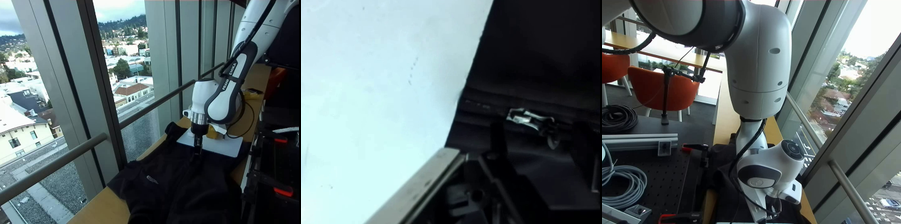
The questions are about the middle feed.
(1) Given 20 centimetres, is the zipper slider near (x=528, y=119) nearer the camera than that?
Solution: yes
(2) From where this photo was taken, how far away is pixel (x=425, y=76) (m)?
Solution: 0.153 metres from the camera.
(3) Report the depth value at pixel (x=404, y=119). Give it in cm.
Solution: Roughly 16.5 centimetres.
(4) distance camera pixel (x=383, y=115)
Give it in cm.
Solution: Somewhere near 16.4 centimetres.
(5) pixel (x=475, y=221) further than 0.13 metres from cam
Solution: yes
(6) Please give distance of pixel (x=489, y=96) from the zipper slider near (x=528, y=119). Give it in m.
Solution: 0.026 metres
